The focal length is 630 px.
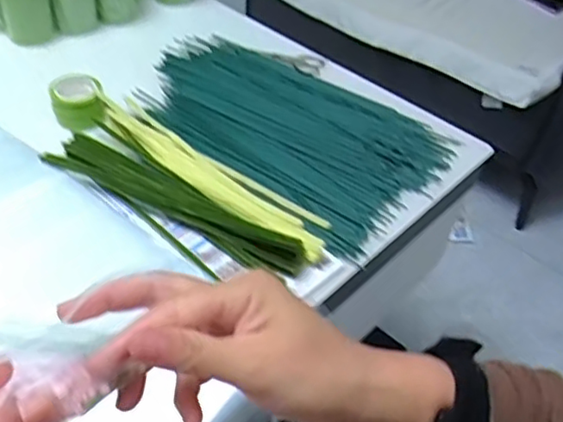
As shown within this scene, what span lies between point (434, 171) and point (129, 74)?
0.42 meters

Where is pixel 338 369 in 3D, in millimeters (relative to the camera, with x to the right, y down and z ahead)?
(25, 69, 273)

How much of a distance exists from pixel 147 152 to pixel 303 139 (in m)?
0.19

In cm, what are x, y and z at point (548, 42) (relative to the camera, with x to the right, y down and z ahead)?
(53.4, -33.7, 126.9)

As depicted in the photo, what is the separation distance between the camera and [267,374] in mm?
265

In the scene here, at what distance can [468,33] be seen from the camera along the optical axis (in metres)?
1.42

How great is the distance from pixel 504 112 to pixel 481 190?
0.24 m

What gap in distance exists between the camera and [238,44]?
3.063ft

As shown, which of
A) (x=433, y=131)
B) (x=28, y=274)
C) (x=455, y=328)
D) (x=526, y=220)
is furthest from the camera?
(x=526, y=220)

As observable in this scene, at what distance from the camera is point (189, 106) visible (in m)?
0.81

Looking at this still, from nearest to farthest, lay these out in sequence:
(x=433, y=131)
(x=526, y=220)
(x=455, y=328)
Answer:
(x=433, y=131) < (x=455, y=328) < (x=526, y=220)

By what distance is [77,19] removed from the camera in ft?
2.99

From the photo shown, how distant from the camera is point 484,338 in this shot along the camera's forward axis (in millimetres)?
1294

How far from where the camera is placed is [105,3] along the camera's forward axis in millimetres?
923

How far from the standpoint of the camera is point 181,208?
644 mm

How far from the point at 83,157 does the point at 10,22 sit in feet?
1.02

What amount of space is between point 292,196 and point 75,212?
22.8 cm

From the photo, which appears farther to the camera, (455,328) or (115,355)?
(455,328)

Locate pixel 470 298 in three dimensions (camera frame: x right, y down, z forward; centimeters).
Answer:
(39.0, 18.1, 131.1)

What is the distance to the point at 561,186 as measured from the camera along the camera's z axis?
153.6 cm

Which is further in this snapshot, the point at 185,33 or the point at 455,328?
the point at 455,328

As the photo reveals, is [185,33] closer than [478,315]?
Yes

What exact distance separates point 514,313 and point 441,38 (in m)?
0.64
